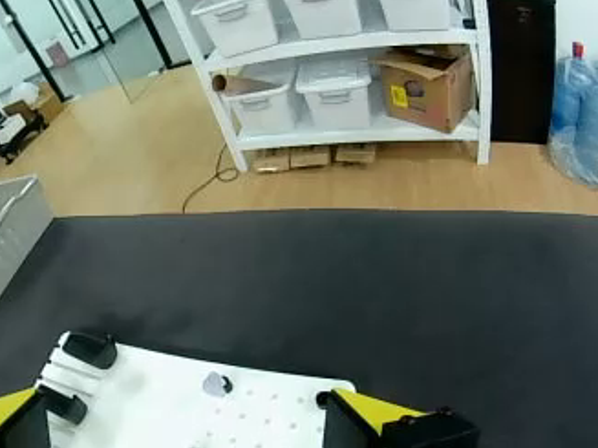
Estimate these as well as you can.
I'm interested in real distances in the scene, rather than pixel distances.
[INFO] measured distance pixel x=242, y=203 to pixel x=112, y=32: 2.71 m
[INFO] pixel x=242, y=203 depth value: 1.71 m
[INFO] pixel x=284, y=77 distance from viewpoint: 1.64 m
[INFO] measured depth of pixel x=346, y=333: 0.30 m
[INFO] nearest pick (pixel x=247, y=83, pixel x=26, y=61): Pixel x=247, y=83
